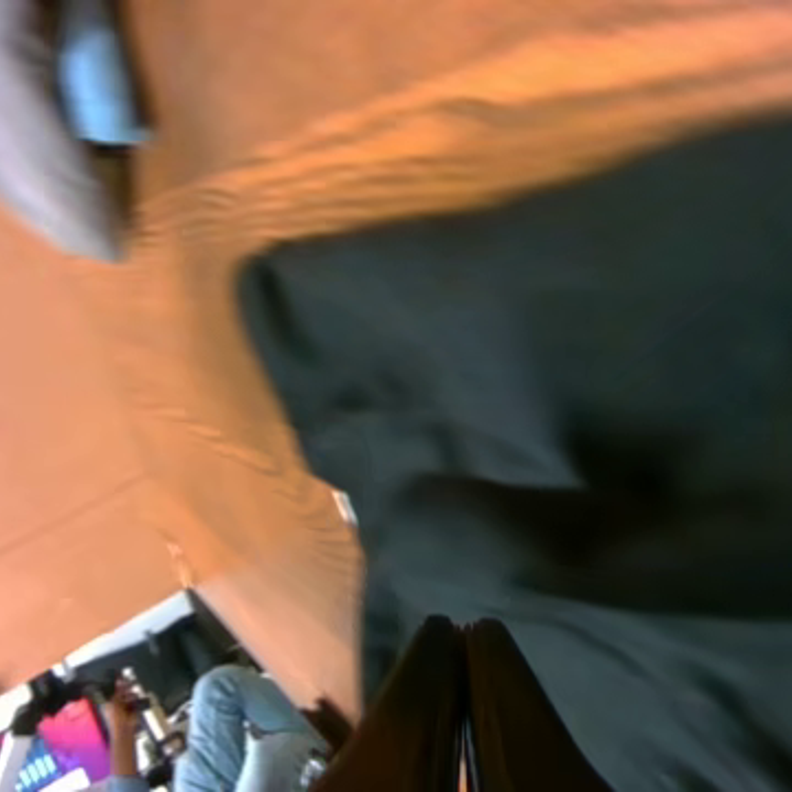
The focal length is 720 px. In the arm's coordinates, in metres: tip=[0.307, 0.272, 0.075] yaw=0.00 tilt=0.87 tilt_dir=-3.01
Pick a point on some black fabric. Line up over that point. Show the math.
Black fabric: pixel (727, 403)
Spot straight below the gripper: (788, 427)
Gap right in the picture ~ -0.014 m
Gap up in the picture ~ -0.001 m
Picture right, in the arm's axes = (cos(yaw), sin(yaw)) = (cos(0.00), sin(0.00)) = (1.000, 0.000)
Picture up, in the arm's axes = (-sin(yaw), cos(yaw)) = (0.000, 1.000)
Move = gap right * picture right + gap up * picture up = -0.014 * (1.000, 0.000) + (-0.001) * (0.000, 1.000) = (-0.014, -0.001) m
Target = tip + move = (0.307, 0.272) + (-0.014, -0.001) = (0.293, 0.271) m
Length of the move = sqrt((-0.014)**2 + (-0.001)**2) = 0.014 m
Already lined up (within 0.02 m)? 0.014 < 0.02, so yes
